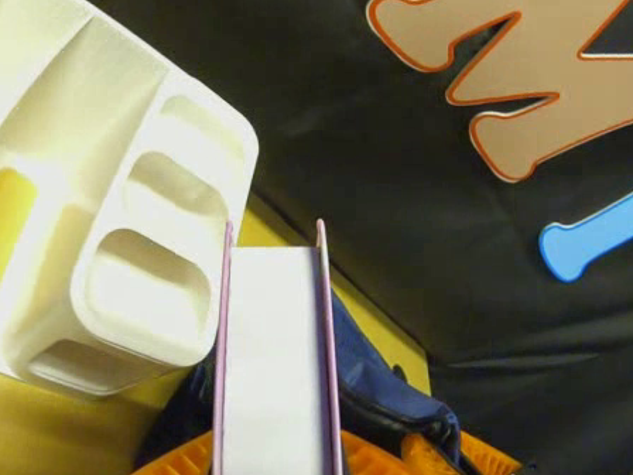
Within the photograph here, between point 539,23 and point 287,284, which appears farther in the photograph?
point 539,23

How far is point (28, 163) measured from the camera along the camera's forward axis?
352 millimetres

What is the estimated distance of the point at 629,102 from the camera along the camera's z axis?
1.375 feet

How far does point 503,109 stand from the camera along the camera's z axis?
0.461 metres

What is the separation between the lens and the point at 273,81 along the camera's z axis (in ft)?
1.521

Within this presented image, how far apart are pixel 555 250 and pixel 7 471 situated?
771mm

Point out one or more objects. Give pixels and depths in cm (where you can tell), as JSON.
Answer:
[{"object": "pink book", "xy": [274, 458], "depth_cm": 9.9}, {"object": "dark blue schoolbag", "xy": [386, 389]}, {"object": "white bookshelf", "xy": [7, 188], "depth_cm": 33.0}]

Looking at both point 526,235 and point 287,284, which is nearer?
point 287,284

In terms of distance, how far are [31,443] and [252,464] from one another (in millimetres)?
261

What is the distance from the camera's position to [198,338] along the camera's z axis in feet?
0.881

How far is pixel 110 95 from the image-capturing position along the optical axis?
32.9 centimetres

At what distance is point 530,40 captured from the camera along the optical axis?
37.5cm

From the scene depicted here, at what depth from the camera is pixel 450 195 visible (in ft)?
1.927

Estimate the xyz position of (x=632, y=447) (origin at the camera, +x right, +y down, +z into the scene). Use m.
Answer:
(0.628, 0.461, 0.632)

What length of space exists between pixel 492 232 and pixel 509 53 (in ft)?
1.102

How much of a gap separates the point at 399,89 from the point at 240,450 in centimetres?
44.2

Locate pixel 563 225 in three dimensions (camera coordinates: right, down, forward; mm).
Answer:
(380, -21, 622)

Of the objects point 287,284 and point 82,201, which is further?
point 82,201
